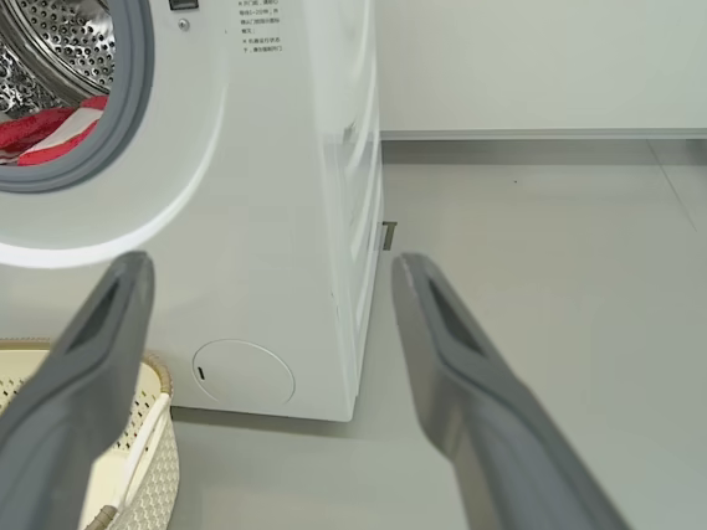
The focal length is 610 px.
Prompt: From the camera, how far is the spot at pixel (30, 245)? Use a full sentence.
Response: The spot at pixel (30, 245) appears at a camera distance of 576 mm.

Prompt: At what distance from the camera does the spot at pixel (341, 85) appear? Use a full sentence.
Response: The camera sees the spot at pixel (341, 85) at a depth of 534 mm.

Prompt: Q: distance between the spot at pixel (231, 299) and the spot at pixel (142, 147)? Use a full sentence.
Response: From the spot at pixel (231, 299) to the spot at pixel (142, 147) it is 164 mm.

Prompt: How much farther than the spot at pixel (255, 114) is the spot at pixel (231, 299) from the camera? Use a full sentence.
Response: Taking the spot at pixel (255, 114) as the reference, the spot at pixel (231, 299) is farther away by 112 mm.

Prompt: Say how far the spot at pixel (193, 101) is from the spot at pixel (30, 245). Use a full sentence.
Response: The straight-line distance between the spot at pixel (193, 101) and the spot at pixel (30, 245) is 248 mm.

